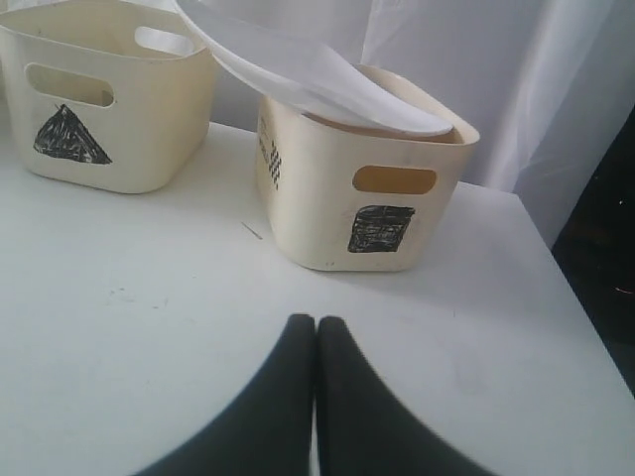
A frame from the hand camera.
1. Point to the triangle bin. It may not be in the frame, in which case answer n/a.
(104, 93)
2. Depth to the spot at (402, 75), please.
72.2 cm
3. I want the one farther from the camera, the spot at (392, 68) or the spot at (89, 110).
The spot at (392, 68)
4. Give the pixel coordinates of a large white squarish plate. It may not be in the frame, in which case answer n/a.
(297, 65)
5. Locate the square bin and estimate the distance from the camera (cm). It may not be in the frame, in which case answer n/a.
(361, 188), 40.5 cm
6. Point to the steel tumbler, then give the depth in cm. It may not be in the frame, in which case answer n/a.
n/a
